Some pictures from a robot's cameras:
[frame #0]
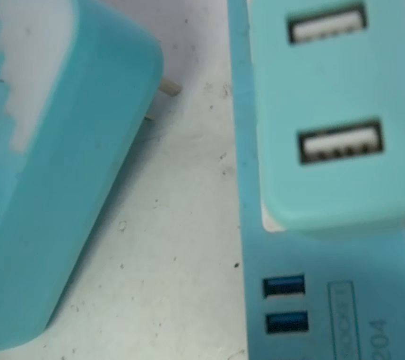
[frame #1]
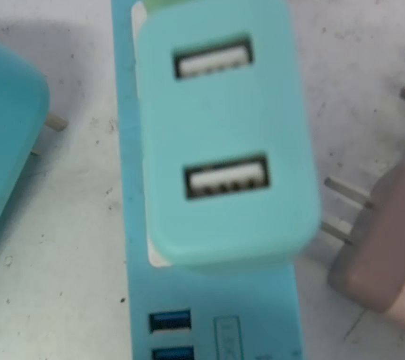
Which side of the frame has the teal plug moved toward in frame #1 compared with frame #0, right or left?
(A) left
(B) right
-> (A)
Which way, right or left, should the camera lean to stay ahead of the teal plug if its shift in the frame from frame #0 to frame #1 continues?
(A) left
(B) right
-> (A)
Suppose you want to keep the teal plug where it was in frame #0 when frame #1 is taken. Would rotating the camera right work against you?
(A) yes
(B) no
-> (A)
